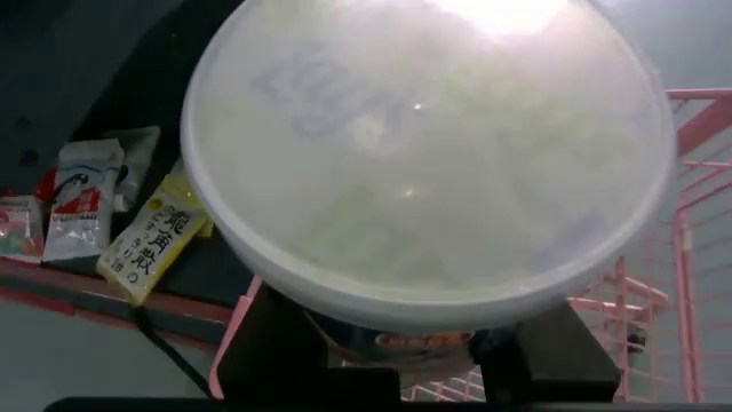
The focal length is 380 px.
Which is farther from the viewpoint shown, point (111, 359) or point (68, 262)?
point (111, 359)

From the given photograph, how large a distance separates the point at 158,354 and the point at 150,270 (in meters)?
0.613

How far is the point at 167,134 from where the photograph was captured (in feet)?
2.372

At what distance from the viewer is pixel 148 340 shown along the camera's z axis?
105.4cm

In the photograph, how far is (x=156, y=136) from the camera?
2.355ft

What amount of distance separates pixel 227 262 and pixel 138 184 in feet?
0.830

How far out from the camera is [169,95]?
2.145ft

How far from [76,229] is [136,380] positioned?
0.594 meters

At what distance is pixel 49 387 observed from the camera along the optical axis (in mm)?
1072

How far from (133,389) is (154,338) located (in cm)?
16.5

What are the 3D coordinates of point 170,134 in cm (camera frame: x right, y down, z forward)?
(-37.0, -14.0, 72.2)

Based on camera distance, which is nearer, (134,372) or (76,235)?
(76,235)

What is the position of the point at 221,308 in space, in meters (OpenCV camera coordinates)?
(-0.208, 0.148, 0.551)

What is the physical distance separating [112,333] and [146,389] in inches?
8.11

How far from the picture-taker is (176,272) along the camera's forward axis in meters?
0.584

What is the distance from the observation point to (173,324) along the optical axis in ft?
3.241

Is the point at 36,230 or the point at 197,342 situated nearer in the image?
the point at 36,230

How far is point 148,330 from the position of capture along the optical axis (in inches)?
39.12

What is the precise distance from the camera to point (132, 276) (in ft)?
1.878

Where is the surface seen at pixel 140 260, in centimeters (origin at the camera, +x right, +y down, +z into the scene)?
(-34.6, 8.2, 58.2)

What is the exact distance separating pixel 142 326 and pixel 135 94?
63.4 cm
